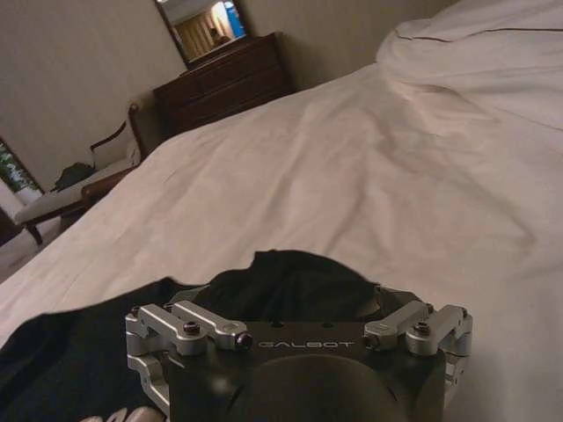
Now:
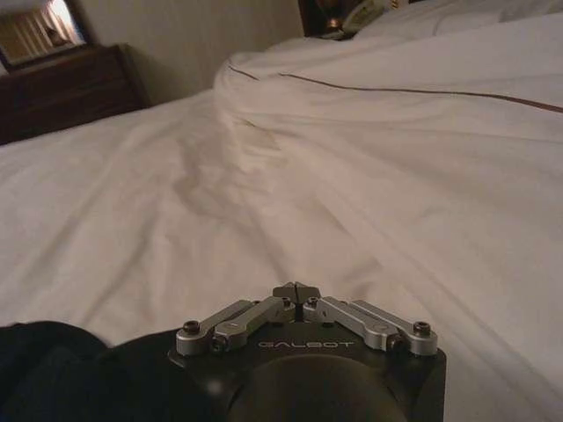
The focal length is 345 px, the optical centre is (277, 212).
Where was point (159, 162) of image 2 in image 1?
[352, 129]
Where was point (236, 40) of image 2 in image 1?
[386, 12]
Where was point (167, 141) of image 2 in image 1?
[353, 112]
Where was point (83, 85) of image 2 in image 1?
[244, 74]
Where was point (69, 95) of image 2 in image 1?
[233, 84]
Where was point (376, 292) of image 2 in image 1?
out of view
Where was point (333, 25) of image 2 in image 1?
out of view
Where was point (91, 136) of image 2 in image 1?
[270, 115]
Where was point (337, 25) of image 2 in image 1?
out of view
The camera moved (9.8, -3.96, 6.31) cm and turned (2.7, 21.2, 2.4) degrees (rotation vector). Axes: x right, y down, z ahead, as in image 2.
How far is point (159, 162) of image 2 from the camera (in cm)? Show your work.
Same point in image 1: (352, 129)
Lens distortion: small
Without the rotation = (352, 129) rotated by (-2.7, -21.2, -2.4) degrees = (220, 147)
Shift in x = 220 − 159 = 61 px
Pixels from centre = 220 − 277 = -57 px
Depth = (focal length × move right − pixels from centre × move ahead) ÷ shift = (345 × 9.8 − (-57) × 6.31) ÷ 61 = (3381 − (-359.67)) ÷ 61 = 3740.67 ÷ 61 = 61.3 cm
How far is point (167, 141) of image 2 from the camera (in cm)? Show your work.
Same point in image 1: (353, 112)
Lens distortion: small
Without the rotation = (353, 112) rotated by (-2.7, -21.2, -2.4) degrees = (220, 130)
Shift in x = 220 − 167 = 53 px
Pixels from centre = 220 − 277 = -57 px
Depth = (focal length × move right − pixels from centre × move ahead) ÷ shift = (345 × 9.8 − (-57) × 6.31) ÷ 53 = (3381 − (-359.67)) ÷ 53 = 3740.67 ÷ 53 = 70.6 cm
